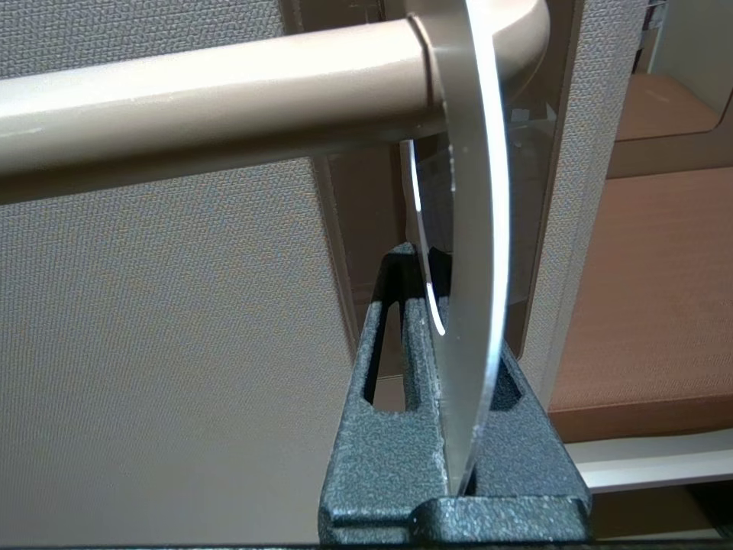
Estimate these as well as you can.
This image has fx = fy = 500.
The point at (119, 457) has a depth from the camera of 25.2 cm.
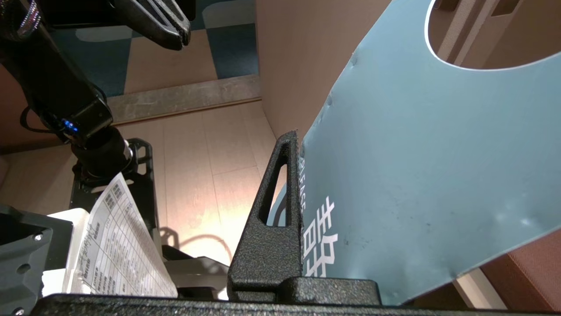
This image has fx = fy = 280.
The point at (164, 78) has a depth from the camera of 165.0 cm.
